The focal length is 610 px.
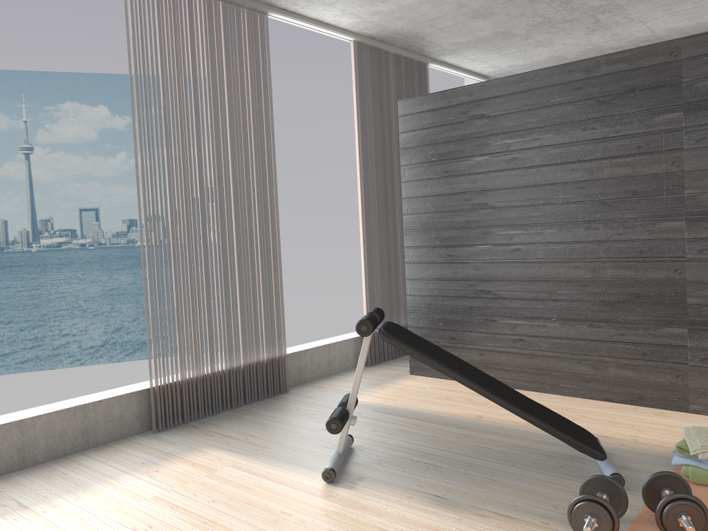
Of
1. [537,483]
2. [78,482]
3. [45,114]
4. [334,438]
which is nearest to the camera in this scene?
[537,483]

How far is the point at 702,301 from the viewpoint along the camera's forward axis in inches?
137

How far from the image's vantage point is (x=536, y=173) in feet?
13.3

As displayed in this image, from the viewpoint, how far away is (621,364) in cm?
379

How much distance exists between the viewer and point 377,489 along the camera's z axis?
271 cm

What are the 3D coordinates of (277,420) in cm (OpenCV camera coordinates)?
(-48, 96, 382)

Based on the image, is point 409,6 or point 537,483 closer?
point 537,483

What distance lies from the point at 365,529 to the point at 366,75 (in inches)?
152

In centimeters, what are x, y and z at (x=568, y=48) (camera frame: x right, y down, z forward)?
(201, -203, 575)

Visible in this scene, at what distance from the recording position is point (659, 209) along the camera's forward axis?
3583mm

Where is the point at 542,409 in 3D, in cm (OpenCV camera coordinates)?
(89, 68, 291)

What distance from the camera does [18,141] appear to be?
29715mm

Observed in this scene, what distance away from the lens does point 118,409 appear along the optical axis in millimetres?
3574

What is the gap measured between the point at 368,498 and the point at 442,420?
3.72 feet

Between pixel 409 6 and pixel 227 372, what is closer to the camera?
pixel 227 372

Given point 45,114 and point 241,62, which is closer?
point 241,62

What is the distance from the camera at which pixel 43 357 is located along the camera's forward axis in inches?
1196

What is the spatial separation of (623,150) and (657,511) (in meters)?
2.26

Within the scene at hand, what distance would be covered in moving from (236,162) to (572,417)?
2.66 m

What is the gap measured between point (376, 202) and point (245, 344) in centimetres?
180

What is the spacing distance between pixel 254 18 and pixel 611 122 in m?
2.47

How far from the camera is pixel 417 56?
5671 mm

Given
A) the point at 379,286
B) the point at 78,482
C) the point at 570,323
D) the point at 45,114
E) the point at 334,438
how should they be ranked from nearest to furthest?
the point at 78,482, the point at 334,438, the point at 570,323, the point at 379,286, the point at 45,114
